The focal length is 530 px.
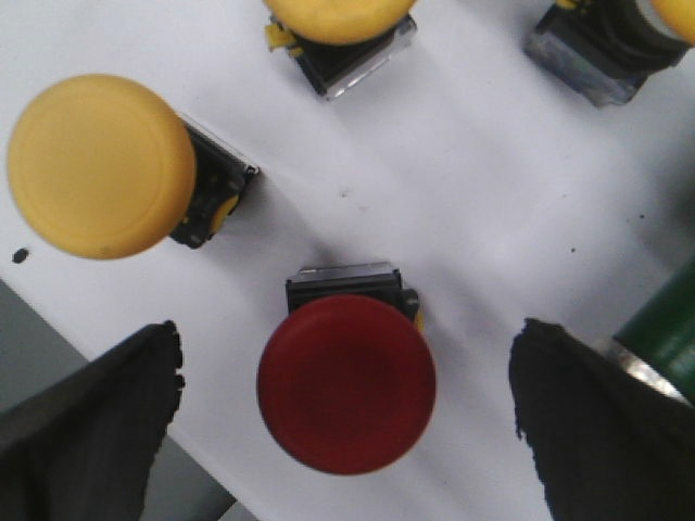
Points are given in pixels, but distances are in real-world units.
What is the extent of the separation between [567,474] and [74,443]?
0.256 ft

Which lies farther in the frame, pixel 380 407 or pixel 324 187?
pixel 324 187

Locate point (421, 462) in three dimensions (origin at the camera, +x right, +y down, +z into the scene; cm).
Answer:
(2.6, 8.1, 19.1)

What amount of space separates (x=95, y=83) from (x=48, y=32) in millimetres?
95

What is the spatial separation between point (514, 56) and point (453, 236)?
0.208 feet

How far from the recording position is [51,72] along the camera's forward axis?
0.181 m

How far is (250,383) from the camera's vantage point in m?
0.189

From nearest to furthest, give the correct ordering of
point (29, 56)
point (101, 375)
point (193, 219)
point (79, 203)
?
1. point (101, 375)
2. point (79, 203)
3. point (193, 219)
4. point (29, 56)

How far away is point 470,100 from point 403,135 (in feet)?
0.084

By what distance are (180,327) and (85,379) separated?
107 millimetres

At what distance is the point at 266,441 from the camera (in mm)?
190

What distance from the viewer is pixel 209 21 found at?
0.590 ft

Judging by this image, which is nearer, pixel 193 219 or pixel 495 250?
pixel 193 219

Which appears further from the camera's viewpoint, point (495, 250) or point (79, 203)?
point (495, 250)

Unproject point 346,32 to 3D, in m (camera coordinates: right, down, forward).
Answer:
(0.000, -0.042, 0.109)

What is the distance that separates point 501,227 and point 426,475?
9.2 centimetres

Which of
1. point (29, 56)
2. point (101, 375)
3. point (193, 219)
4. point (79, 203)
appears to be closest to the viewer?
point (101, 375)

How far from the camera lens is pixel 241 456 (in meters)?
0.191

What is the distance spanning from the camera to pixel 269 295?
187mm

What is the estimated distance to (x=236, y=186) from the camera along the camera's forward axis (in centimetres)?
14.6

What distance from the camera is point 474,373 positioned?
18.8 centimetres

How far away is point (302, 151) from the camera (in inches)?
7.21

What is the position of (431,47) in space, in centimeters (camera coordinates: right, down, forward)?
(2.8, -6.4, 18.0)
